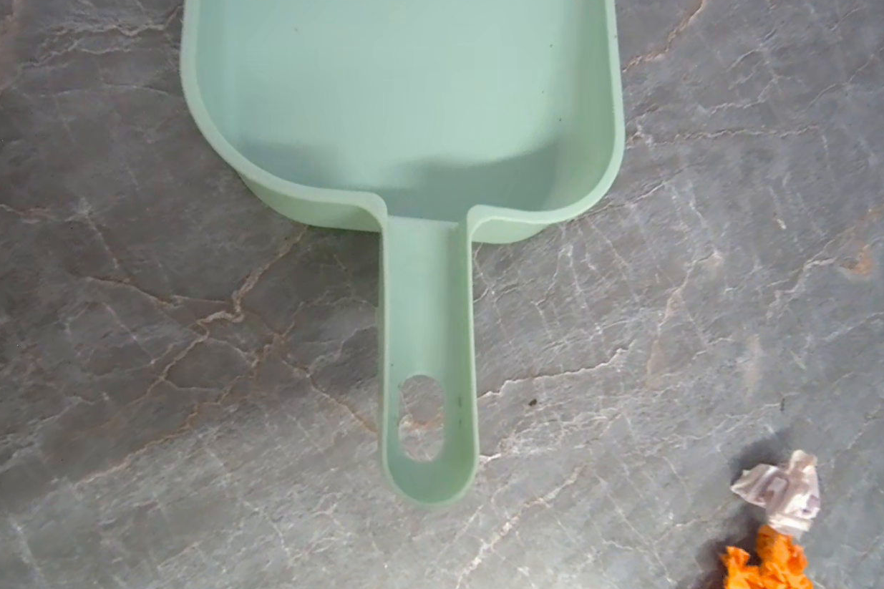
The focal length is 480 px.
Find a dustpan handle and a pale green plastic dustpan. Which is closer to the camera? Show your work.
Dustpan handle: pixel (426, 249), depth ≈ 14.7 cm
Pale green plastic dustpan: pixel (402, 67), depth ≈ 17.7 cm
Comparison: 14.7 < 17.7
Closer: dustpan handle
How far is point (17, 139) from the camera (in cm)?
14.8
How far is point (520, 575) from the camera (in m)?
0.182
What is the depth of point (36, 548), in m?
0.146
